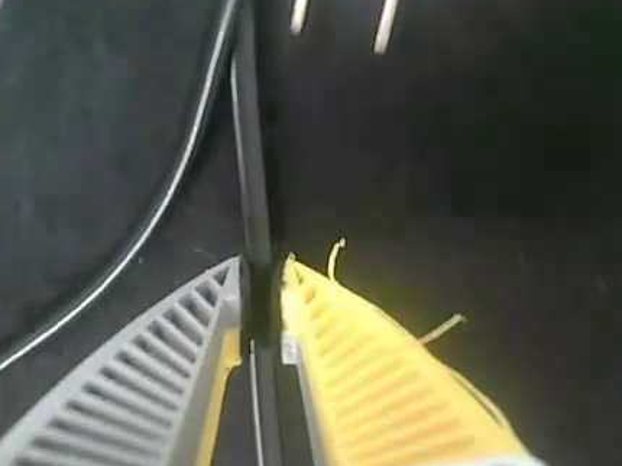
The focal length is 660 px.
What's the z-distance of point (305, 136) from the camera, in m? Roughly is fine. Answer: approx. 0.12 m
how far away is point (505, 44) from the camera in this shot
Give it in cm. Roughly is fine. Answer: approx. 11 cm
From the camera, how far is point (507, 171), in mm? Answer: approx. 124 mm
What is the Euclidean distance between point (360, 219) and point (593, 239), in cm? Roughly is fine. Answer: approx. 5 cm
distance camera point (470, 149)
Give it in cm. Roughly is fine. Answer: approx. 12 cm
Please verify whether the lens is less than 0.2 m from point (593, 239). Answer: yes
